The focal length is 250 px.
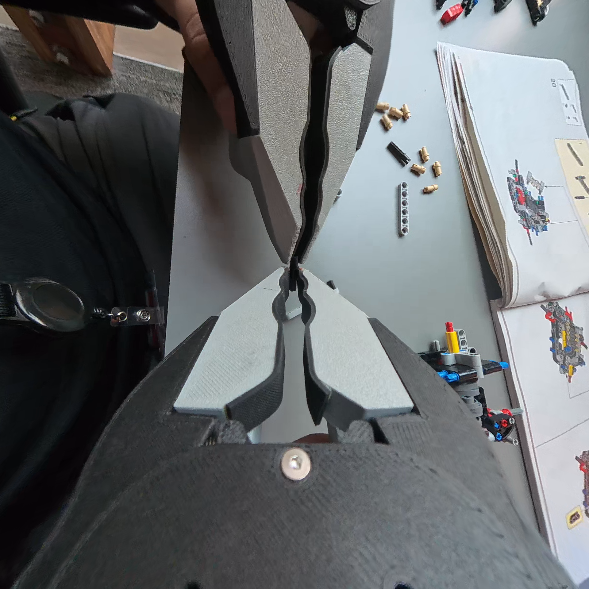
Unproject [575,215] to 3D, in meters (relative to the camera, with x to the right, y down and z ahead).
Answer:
(0.299, -0.084, 0.263)

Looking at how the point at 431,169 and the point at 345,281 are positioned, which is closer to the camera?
the point at 345,281

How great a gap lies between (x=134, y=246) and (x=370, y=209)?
222 mm

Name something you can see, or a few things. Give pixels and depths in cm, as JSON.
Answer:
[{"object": "black connector", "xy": [398, 154], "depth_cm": 21.5}, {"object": "open instruction booklet", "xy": [526, 159], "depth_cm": 25.9}, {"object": "short black pin", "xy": [294, 270], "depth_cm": 13.7}, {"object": "grey beam", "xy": [403, 208], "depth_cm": 21.2}]

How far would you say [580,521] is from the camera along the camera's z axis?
235 millimetres

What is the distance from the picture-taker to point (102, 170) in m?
0.249

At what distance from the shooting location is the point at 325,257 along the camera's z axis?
0.634 ft

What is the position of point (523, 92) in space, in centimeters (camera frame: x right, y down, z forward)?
(25.0, -22.0, 26.9)

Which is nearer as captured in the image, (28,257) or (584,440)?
(28,257)

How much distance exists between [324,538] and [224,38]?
0.434 feet

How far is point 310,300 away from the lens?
106 millimetres

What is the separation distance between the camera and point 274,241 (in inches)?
5.19

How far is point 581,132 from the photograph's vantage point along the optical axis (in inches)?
11.39

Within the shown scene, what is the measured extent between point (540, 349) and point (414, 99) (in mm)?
267

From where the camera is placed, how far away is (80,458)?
0.597ft

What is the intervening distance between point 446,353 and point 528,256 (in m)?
0.128

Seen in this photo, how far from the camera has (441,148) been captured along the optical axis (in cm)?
23.4

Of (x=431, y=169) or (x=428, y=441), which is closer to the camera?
(x=428, y=441)
